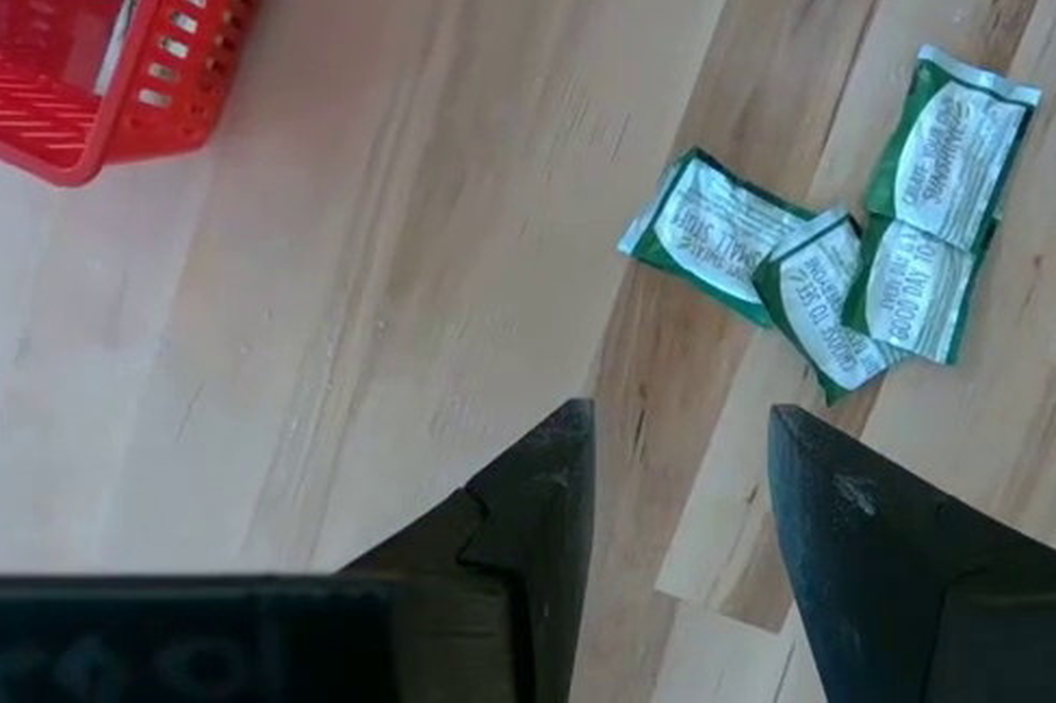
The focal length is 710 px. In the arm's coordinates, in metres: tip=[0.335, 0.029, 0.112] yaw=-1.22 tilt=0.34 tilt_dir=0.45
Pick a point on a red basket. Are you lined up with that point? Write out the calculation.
Red basket: at (18, 22)
Spot straight below the gripper: (673, 376)
Offset right in the picture ≈ -0.201 m
Offset up in the picture ≈ 0.110 m
Picture right, in the arm's axes = (cos(yaw), sin(yaw)) = (cos(-1.22), sin(-1.22)) = (0.344, -0.939)
Picture up, in the arm's axes = (-sin(yaw), cos(yaw)) = (0.939, 0.344)
Move = offset right × picture right + offset up × picture up = -0.201 × (0.344, -0.939) + 0.110 × (0.939, 0.344) = (0.034, 0.227) m
New position = tip + move = (0.335, 0.029) + (0.034, 0.227) = (0.369, 0.256) m
Distance to move = √(0.034² + 0.227²) = 0.230 m
Lined up (within 0.02 m)? 0.230 ≥ 0.02, so no
